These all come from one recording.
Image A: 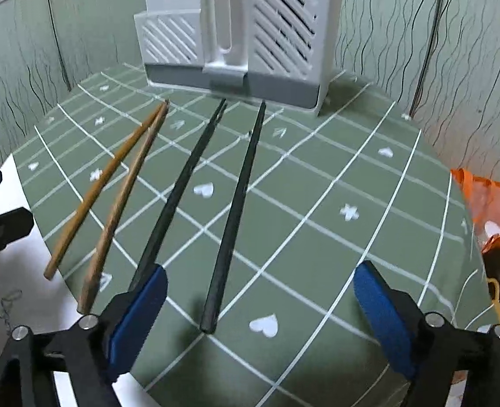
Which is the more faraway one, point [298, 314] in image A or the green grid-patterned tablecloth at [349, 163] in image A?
Probably the green grid-patterned tablecloth at [349, 163] in image A.

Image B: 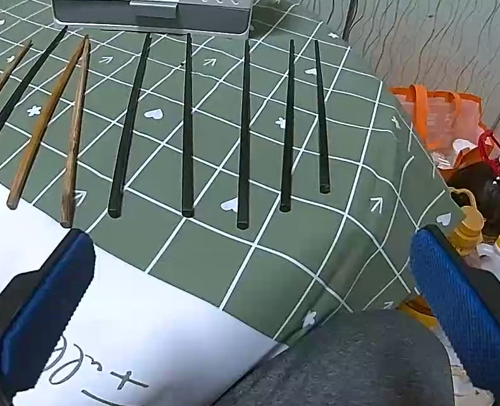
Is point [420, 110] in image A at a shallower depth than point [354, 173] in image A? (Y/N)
N.

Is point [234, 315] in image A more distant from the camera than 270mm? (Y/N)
N.

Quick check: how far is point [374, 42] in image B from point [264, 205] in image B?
Best guess: 675mm.

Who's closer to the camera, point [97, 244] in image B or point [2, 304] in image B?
Point [2, 304] in image B is nearer the lens.

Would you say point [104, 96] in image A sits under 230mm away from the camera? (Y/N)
N.

